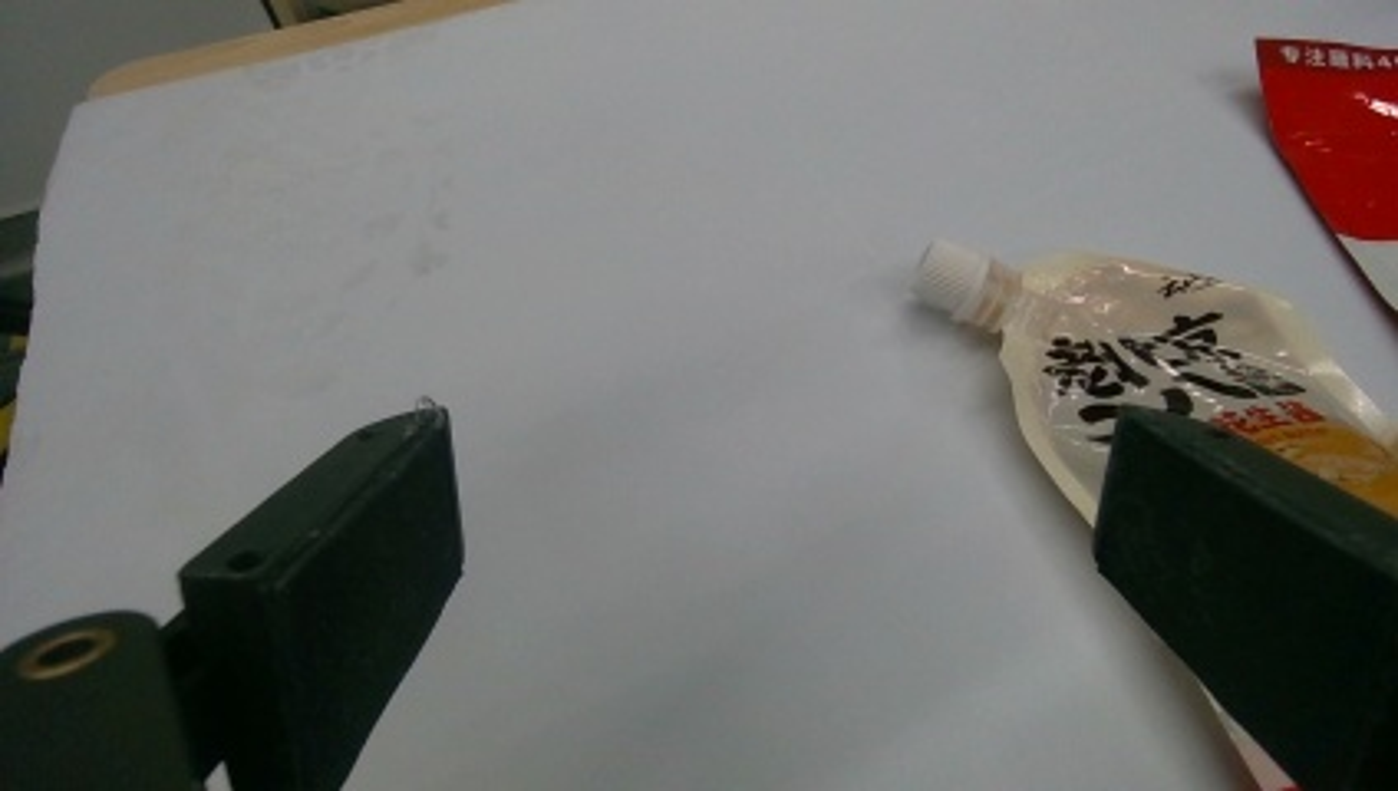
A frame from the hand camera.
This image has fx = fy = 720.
In a selfie-style mirrored version of this photo, is the red packet seen at (1327, 80) on the left side?
yes
Ranked by vertical place in the image, with rank 1 nearest the top edge, which of the ridged white plastic cap seen at (954, 271) or the red packet seen at (1327, 80) has the lower-numbered rank?
the red packet
If this photo were flipped vertically, which side would the red packet seen at (1327, 80) be on, right or left?
right
If you convert top-origin pixel y to y-up coordinates using y' = height - y, which has the smaller y', the ridged white plastic cap seen at (954, 271) or the red packet seen at (1327, 80)?
the ridged white plastic cap
If the camera had to dodge the ridged white plastic cap seen at (954, 271), which way should it dodge, right or left?
left
